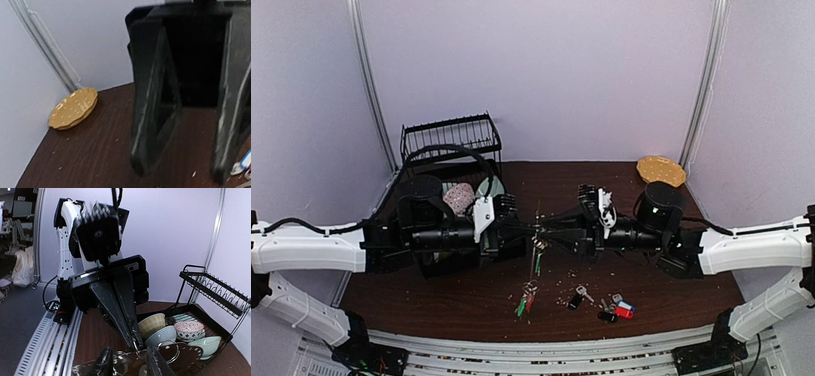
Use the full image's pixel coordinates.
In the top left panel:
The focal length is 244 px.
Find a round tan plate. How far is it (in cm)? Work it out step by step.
Pixel: (72, 109)
Edge pixels: (52, 128), (96, 90)
Size in the image = √((96 − 52)² + (128 − 90)²) = 58 px
Real size ≈ 19.3 cm
Distance = focal length × real size / size in the image = 244 × 19.3 / 58 = 81.2 cm
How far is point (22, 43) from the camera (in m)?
0.73
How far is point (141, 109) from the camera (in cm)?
10.3
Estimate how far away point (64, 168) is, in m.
0.57
